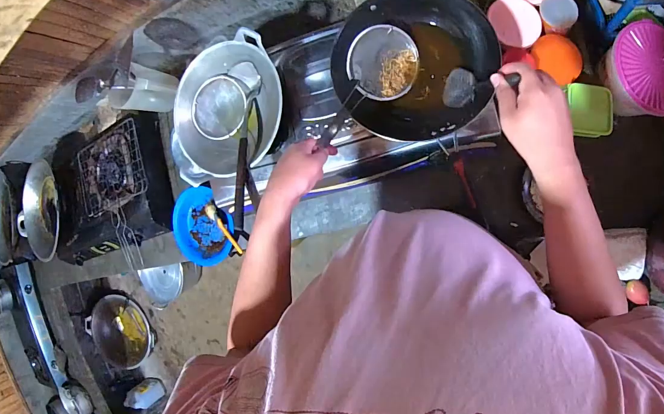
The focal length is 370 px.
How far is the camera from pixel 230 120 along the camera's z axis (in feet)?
2.681

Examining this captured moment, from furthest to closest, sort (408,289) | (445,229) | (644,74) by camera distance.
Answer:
(644,74)
(445,229)
(408,289)

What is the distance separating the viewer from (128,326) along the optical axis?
75.25 inches

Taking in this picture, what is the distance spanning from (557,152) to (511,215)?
1.666 ft

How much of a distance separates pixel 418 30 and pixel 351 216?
1.569 feet

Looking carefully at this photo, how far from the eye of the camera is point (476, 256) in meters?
0.370

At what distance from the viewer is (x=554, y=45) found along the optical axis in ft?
2.165

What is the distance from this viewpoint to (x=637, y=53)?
1.692 ft

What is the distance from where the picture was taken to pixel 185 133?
825mm

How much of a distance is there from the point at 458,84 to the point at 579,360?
576 millimetres

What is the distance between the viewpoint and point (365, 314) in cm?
31.0

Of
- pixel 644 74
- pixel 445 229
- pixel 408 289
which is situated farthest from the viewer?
pixel 644 74

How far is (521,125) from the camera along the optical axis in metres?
0.371

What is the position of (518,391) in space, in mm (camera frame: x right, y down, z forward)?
(122, 130, 209)

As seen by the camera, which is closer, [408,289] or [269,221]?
[408,289]

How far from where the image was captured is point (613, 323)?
317 mm

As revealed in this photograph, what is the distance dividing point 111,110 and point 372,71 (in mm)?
876

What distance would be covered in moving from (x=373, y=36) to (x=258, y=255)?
1.537ft

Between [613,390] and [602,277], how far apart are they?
225mm

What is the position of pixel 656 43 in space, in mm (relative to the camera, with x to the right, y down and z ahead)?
(657, -358, 494)

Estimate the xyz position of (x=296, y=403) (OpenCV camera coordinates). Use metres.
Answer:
(-0.031, 0.140, 0.240)
